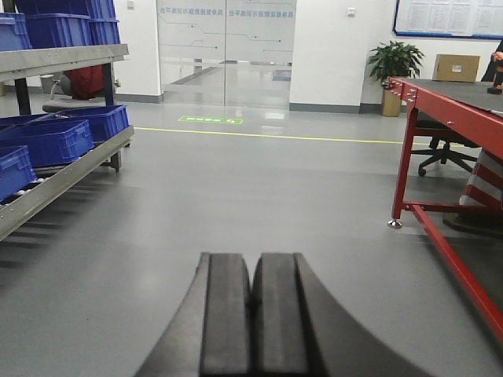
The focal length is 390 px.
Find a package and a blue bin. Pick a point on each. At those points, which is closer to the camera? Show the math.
Package: pixel (451, 67), depth ≈ 226.9 cm
Blue bin: pixel (16, 172), depth ≈ 162.2 cm
Comparison: 162.2 < 226.9
Closer: blue bin
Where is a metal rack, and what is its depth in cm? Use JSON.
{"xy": [18, 64], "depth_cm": 144.9}
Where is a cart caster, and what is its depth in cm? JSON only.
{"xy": [394, 223], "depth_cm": 214.2}
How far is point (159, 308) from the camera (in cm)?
148.4
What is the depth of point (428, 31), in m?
4.995
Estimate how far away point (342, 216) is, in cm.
225.6
